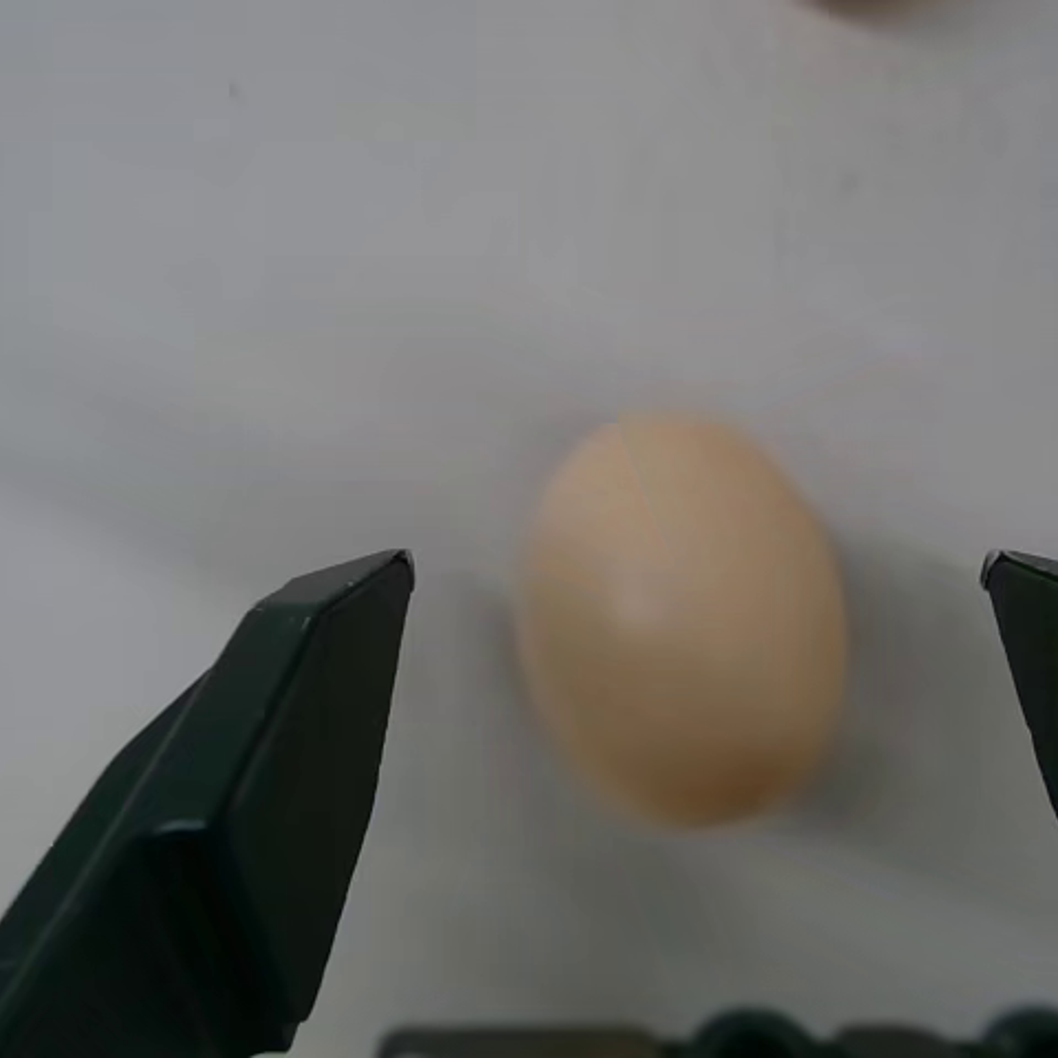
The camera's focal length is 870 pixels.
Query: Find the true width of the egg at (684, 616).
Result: 3.7 cm.
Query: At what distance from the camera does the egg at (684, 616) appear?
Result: 9.1 cm.
